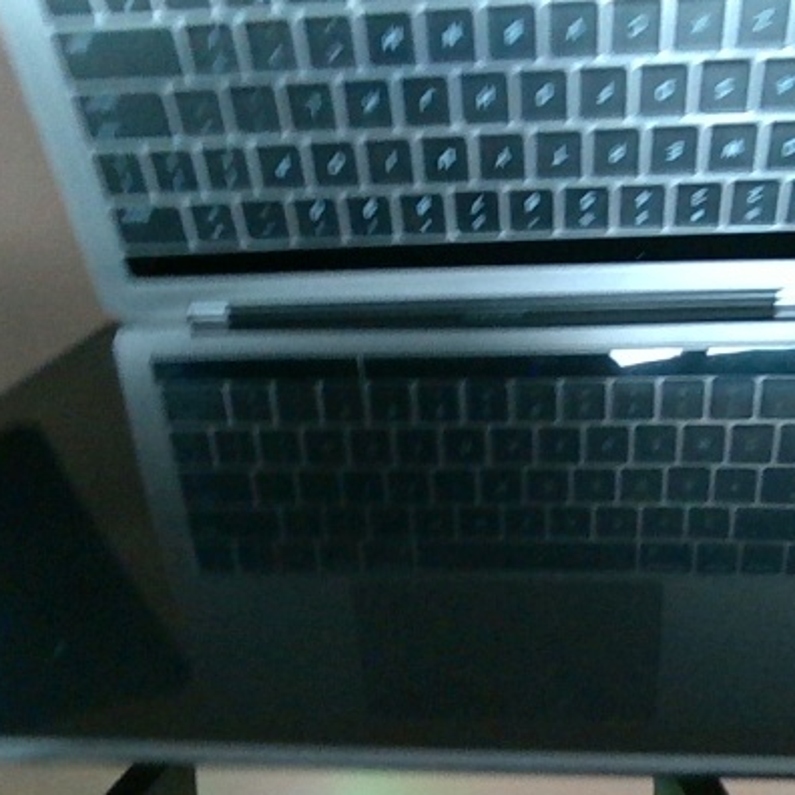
The left/right displacement of the laptop @ <504, 278> relative to the tool tip is 0.8 in right.
In the wrist camera image, pointing straight at the laptop @ <504, 278> requires the gripper to move up.
For the fingertips to be even with the laptop @ <504, 278>, the arm must advance 5.1 in.
